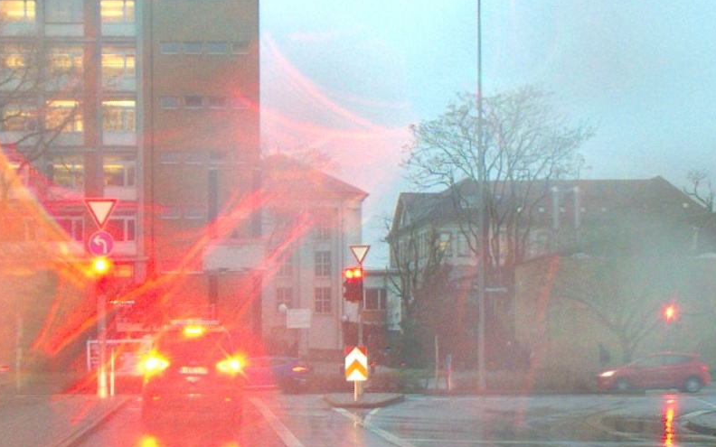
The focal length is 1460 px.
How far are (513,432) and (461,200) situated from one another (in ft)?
17.5

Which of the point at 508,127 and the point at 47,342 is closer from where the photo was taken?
the point at 508,127

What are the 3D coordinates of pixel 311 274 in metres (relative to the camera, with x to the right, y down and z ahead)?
(-1.12, 1.17, 34.82)

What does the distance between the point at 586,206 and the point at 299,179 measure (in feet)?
37.0

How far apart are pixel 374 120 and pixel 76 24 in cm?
817

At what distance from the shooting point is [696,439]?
91.4ft

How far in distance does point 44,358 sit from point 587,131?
548 inches

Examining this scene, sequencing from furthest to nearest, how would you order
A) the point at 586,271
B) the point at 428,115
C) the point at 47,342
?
the point at 428,115 → the point at 47,342 → the point at 586,271

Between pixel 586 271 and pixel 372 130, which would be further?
pixel 372 130

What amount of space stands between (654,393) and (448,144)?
11.6m

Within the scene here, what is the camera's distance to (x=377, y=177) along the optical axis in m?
34.9

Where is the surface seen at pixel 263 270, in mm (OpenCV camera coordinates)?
(-2242, 1061, 34772)

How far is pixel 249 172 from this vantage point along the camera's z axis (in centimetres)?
3491

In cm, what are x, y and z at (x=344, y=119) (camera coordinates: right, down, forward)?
(-35, -253, 3803)

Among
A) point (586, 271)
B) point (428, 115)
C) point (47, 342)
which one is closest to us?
point (586, 271)

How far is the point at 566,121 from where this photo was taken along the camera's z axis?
2840cm

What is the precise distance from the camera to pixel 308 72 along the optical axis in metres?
37.9

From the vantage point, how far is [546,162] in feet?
93.5

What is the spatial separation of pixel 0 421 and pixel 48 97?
7.40 meters

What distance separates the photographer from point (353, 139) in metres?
38.0

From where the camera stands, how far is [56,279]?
3430 centimetres

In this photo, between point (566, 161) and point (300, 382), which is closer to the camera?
point (566, 161)

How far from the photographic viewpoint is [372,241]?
3802cm
